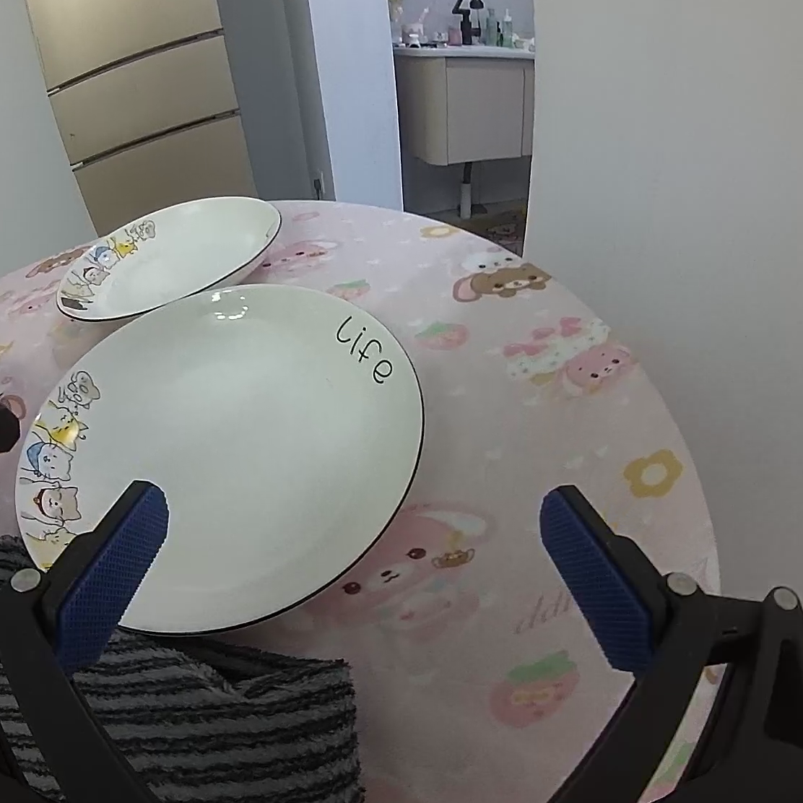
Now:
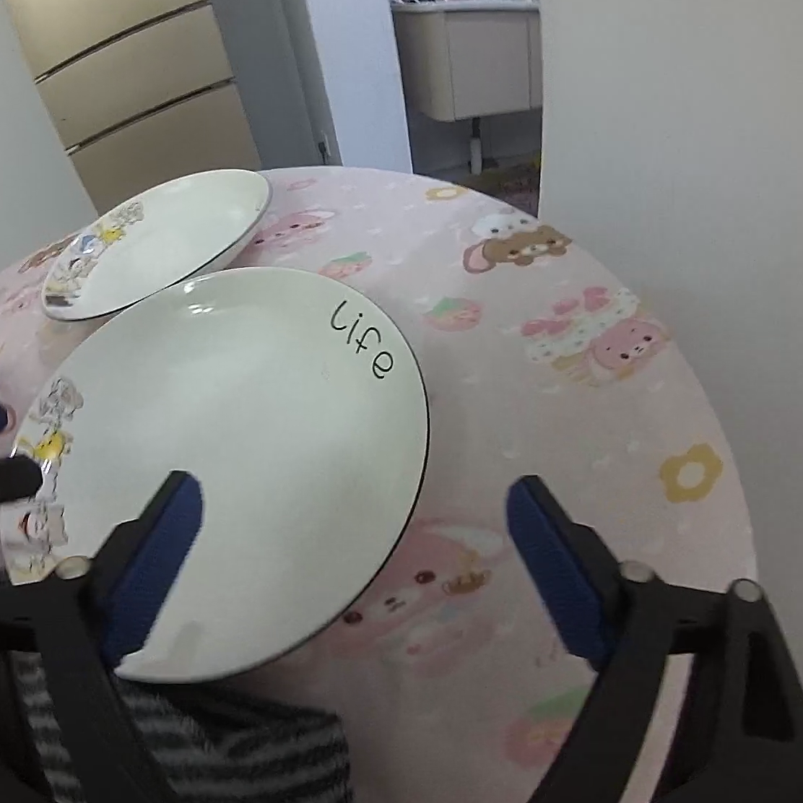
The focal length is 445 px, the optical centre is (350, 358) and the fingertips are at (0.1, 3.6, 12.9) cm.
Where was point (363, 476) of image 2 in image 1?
[362, 468]
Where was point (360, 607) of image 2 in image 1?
[358, 579]
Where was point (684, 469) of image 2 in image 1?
[647, 469]
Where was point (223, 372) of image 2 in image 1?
[236, 375]
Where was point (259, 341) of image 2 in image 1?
[270, 349]
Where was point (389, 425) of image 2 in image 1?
[387, 424]
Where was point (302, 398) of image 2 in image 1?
[308, 399]
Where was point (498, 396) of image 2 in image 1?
[482, 405]
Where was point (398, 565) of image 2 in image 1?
[392, 542]
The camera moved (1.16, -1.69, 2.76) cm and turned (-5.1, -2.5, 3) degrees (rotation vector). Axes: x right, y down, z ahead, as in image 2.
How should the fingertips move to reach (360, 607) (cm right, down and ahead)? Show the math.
Match in image 1: (358, 579)
Lens distortion: too large to triangulate
Depth ~ 14.4 cm
Right of the camera ~ 0.4 cm
Down from the camera ~ 9.1 cm
From the fingertips = (right, down, depth) - fingertips = (0.4, 9.1, 14.4) - (0.1, 3.6, 12.9) = (0.3, 5.5, 1.5) cm
Between the fingers? no
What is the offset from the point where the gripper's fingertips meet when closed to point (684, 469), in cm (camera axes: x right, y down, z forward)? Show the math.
Match in image 1: (647, 469)
Lens distortion: too large to triangulate
Depth ~ 15.2 cm
Right of the camera ~ 14.9 cm
Down from the camera ~ 4.9 cm
From the fingertips = (right, down, depth) - fingertips = (14.9, 4.9, 15.2) - (0.1, 3.6, 12.9) = (14.8, 1.3, 2.3) cm
Between the fingers? no
